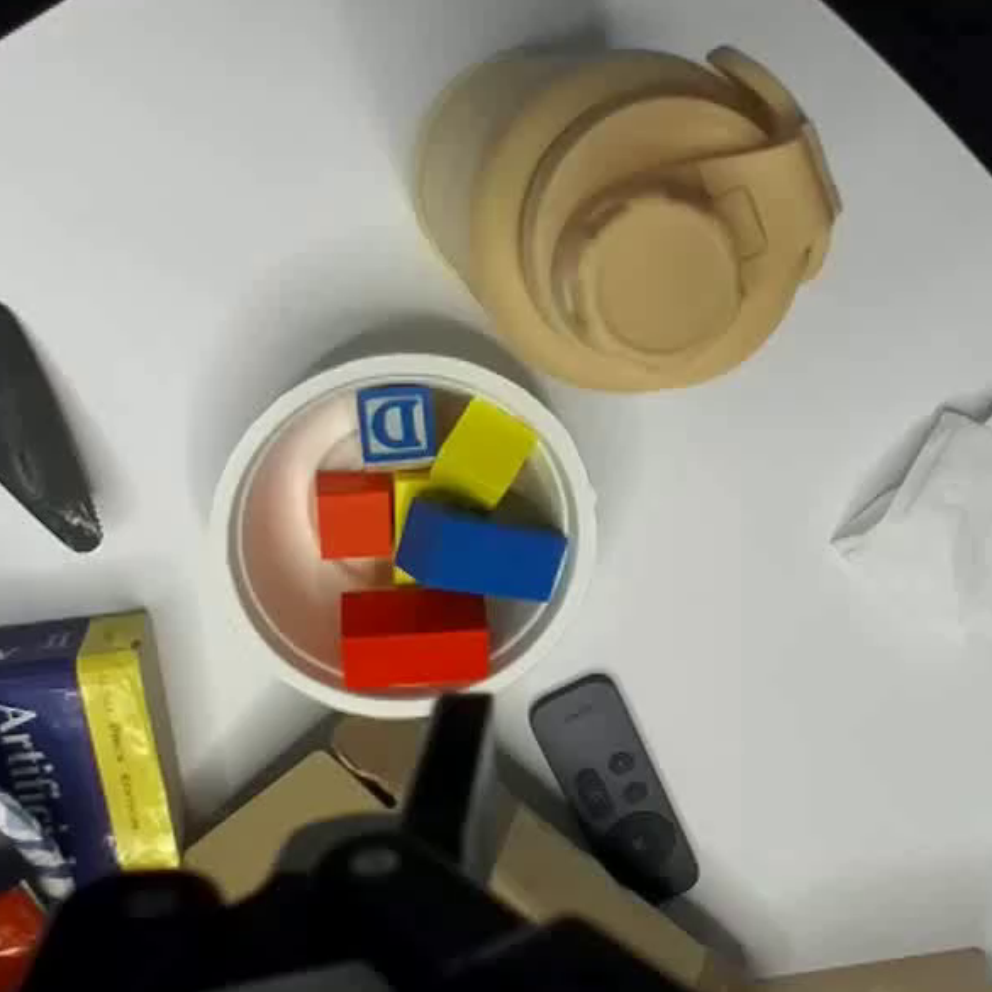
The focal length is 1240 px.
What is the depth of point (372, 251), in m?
0.52
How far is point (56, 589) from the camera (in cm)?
54.8
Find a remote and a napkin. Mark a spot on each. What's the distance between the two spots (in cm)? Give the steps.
Remote: at (613, 779), depth ≈ 63.2 cm
Napkin: at (972, 521), depth ≈ 59.5 cm
Offset in the image plane ≈ 21.4 cm
Depth offset = 63.2 − 59.5 = 3.7 cm
Distance = √(offset in the image plane² + depth offset²) = √(21.4² + 3.7²) = 21.7 cm
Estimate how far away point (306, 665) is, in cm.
52.1
